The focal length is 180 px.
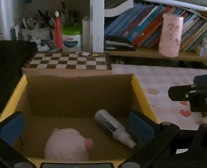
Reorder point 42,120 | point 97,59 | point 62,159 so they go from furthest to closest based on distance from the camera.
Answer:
1. point 97,59
2. point 42,120
3. point 62,159

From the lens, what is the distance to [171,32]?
61.8cm

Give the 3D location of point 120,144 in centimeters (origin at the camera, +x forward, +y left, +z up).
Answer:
(34.8, -3.6, -11.9)

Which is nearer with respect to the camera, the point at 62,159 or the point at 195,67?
the point at 62,159

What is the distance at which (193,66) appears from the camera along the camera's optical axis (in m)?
0.727

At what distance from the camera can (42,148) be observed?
0.327 metres

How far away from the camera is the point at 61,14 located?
2.473 feet

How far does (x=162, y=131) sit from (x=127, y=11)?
642mm

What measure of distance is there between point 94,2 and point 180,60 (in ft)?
1.376

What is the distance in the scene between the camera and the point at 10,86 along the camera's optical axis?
470 mm

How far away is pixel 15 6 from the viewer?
70.7 cm

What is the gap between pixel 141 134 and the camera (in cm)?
11.7

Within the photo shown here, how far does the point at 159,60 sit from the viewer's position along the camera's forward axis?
2.317 ft

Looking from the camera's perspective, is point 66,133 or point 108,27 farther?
point 108,27

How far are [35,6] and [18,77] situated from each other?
0.456 meters

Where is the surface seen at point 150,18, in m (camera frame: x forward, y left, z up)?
(0.663, -0.190, 0.246)

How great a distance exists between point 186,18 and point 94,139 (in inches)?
23.45

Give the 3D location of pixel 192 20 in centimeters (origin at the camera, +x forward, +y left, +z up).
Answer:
(66.1, -37.3, 24.8)

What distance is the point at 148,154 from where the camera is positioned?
7.2cm

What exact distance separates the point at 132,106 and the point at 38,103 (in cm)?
19.7

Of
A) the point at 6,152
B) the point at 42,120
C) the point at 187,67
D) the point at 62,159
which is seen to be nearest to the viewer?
the point at 6,152

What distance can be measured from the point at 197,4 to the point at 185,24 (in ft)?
0.452

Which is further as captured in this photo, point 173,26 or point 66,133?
point 173,26
